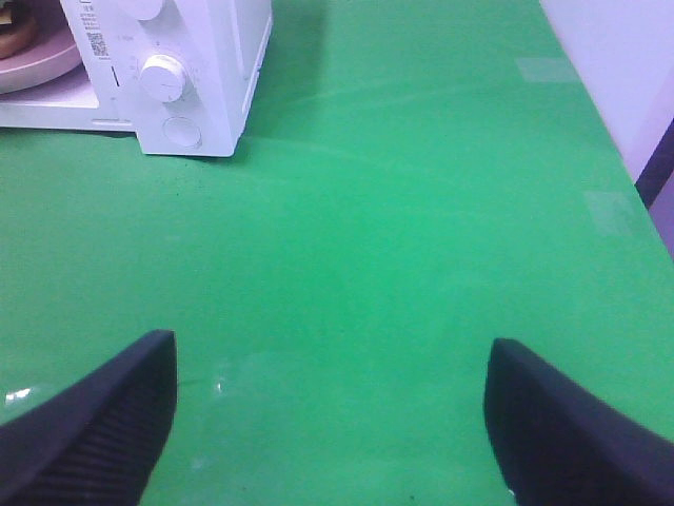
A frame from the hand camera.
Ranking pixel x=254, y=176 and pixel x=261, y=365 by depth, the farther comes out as pixel x=254, y=176.
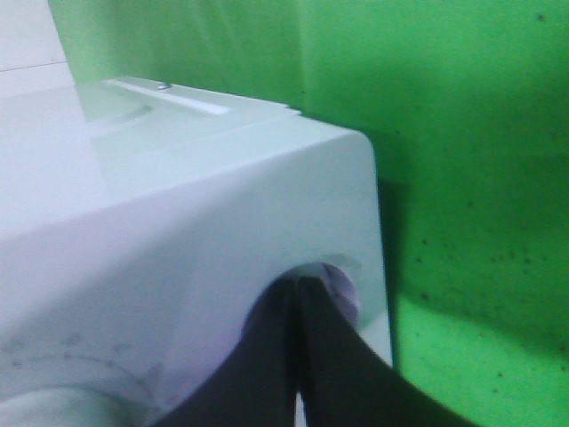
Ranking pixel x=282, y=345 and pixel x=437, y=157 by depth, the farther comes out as pixel x=437, y=157.
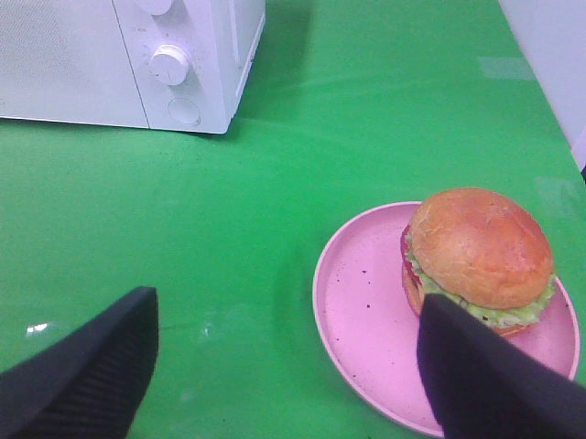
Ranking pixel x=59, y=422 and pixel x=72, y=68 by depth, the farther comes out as pixel x=72, y=68.
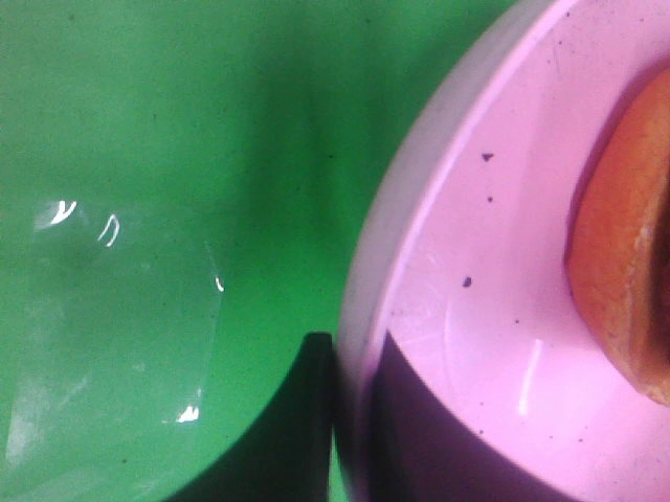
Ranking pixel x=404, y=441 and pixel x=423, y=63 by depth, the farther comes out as pixel x=423, y=63.
